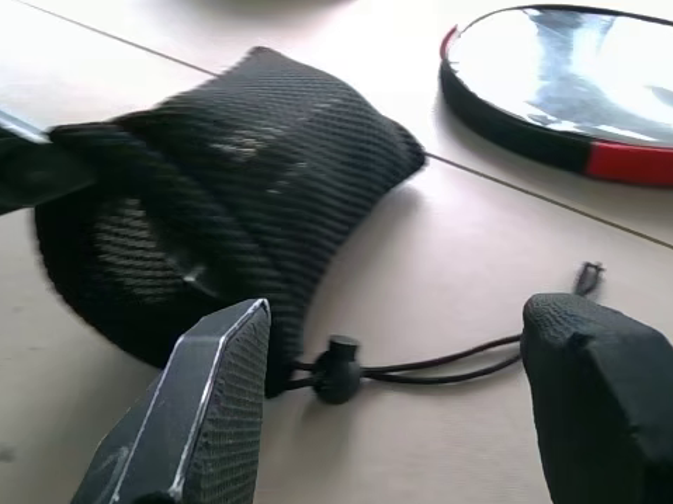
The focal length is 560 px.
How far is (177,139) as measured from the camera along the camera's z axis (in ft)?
0.507

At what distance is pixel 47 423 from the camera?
0.514ft

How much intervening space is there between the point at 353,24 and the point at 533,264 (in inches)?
10.16

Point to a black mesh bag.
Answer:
(138, 250)

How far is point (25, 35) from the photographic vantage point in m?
0.379

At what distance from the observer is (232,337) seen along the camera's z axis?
79 millimetres

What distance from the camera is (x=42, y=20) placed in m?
0.404

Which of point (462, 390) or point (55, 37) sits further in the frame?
point (55, 37)

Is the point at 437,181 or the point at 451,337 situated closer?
the point at 451,337

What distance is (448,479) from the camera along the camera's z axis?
5.60 inches

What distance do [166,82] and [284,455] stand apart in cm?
24.6

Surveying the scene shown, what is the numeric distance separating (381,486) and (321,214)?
0.276 ft

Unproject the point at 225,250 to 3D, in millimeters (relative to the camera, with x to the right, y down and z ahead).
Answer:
(-28, 0, 145)

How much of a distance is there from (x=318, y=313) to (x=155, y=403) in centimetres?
12.5

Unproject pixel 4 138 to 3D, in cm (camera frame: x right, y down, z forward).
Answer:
(-7.9, -2.7, 13.5)

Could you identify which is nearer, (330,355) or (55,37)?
(330,355)

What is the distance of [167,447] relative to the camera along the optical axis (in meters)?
0.060

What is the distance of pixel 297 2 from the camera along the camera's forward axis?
1.422ft
